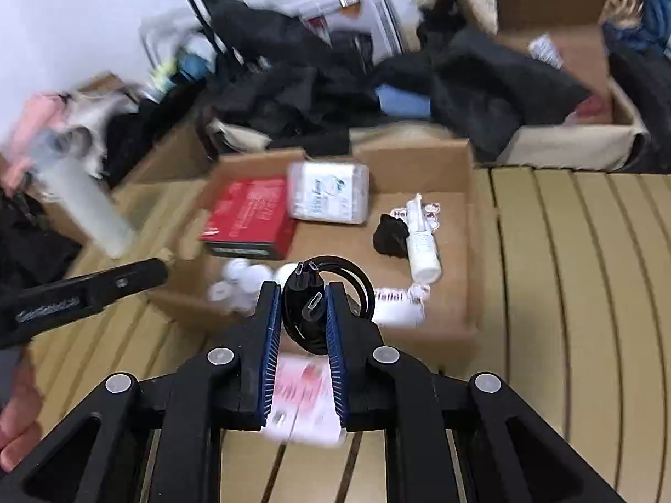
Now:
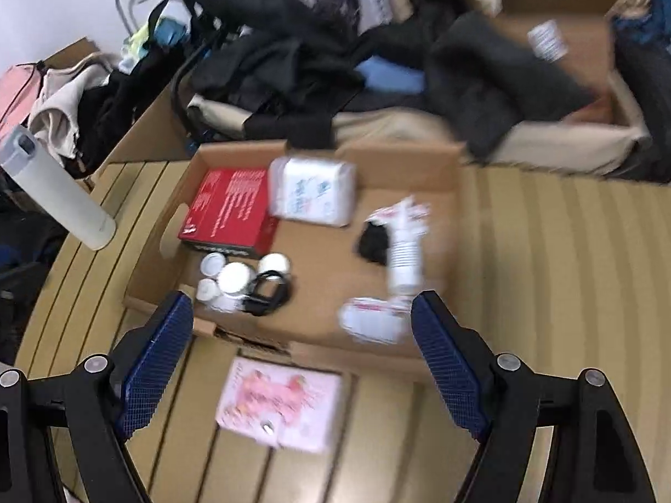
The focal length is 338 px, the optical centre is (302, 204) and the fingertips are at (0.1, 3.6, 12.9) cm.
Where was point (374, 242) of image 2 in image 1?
[390, 234]
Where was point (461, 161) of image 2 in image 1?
[472, 163]
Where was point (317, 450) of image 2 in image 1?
[331, 444]
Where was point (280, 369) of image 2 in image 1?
[298, 359]
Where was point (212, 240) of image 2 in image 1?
[234, 240]
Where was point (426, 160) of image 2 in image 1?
[436, 158]
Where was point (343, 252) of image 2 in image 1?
[361, 247]
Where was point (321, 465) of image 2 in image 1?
[339, 462]
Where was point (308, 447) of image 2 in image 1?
[320, 439]
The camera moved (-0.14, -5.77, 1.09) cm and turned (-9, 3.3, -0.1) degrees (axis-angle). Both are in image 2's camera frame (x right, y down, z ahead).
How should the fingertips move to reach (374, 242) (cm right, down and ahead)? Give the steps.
Match in image 1: (390, 234)
Lens distortion: small
Without the rotation = (390, 234) rotated by (9, -3.3, 0.1) degrees = (369, 181)
Parallax in y = 181 − 242 = -61 px
Pixels from centre = 181 − 204 = -23 px
Depth = (focal length × move down − pixels from centre × move ahead) ÷ parallax = (338 × (-5.77) − (-23) × 1.09) ÷ (-61) = (-1950.26 − (-25.07)) ÷ (-61) = -1925.19 ÷ (-61) = 31.6 cm
Right of the camera = (x − centre x) × depth ÷ focal length = (374 − 302) × 31.6 ÷ 338 = 6.7 cm
Down from the camera = (y − centre y) × depth ÷ focal length = (242 − 204) × 31.6 ÷ 338 = 3.6 cm
Offset = (right, down, depth) − fingertips = (6.7, 3.6, 31.6) − (0.1, 3.6, 12.9) = (6.6, 0.0, 18.7) cm
Would the fingertips close on that exact spot? no
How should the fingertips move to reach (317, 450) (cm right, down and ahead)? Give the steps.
Match in image 1: (331, 444)
Lens distortion: too large to triangulate
Depth by eye ≈ 22.2 cm
Right of the camera ≈ 1.2 cm
Down from the camera ≈ 20.1 cm
Offset = (right, down, depth) − fingertips = (1.2, 20.1, 22.2) − (0.1, 3.6, 12.9) = (1.1, 16.5, 9.3) cm
Would the fingertips close on that exact spot? no
